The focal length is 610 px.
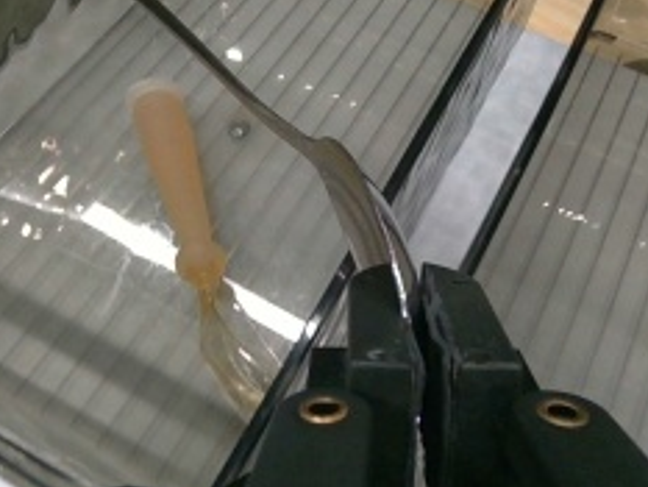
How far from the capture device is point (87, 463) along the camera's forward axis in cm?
17.5

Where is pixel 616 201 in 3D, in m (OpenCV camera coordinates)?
(0.108, -0.015, 0.221)

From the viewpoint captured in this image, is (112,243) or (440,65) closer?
(112,243)

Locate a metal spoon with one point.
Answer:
[351,185]

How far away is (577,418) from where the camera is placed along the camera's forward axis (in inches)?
2.61

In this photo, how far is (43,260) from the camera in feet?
0.675

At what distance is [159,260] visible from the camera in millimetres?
206

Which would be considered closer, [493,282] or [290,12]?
[493,282]

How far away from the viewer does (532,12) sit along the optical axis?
0.868 feet

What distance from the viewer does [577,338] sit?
19.5 centimetres

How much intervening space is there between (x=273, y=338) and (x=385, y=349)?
0.121m

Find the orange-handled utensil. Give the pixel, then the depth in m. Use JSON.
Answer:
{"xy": [179, 185], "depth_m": 0.218}

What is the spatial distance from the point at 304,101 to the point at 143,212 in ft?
0.249

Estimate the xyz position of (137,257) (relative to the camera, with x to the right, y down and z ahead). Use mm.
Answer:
(-63, 5, 207)

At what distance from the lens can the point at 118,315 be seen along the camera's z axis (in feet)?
0.645

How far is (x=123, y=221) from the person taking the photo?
0.699 feet

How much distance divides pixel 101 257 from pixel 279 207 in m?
0.063

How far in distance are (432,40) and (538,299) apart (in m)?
0.122

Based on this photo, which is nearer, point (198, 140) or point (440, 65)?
point (198, 140)
